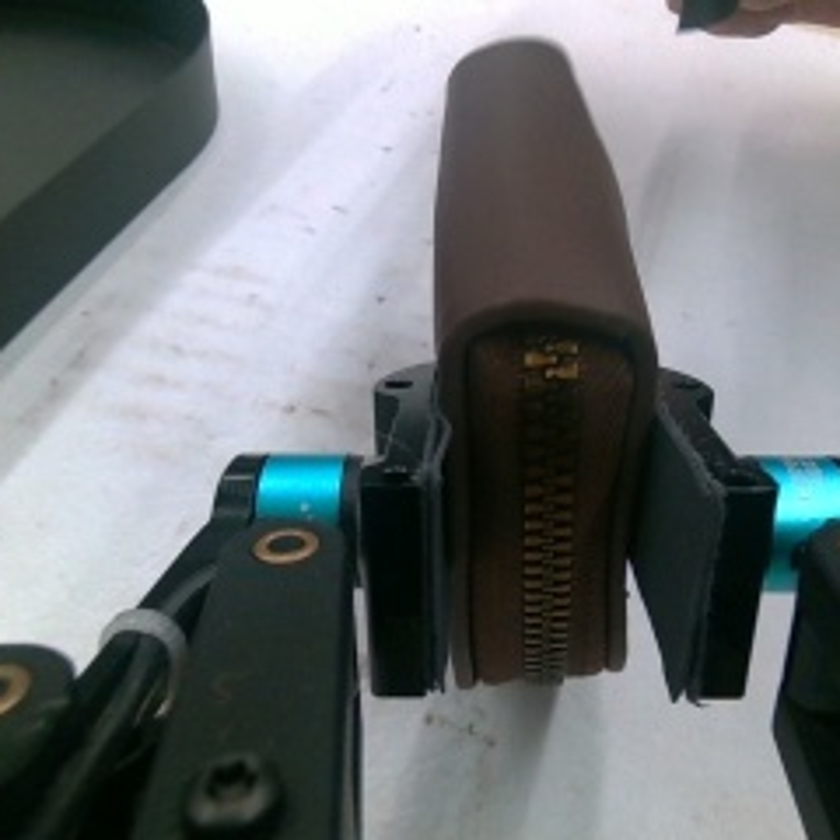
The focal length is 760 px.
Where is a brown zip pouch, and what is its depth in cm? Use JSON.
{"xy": [547, 365], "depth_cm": 8.7}
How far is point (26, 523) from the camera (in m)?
0.16
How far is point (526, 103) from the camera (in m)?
0.13
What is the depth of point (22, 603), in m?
0.15
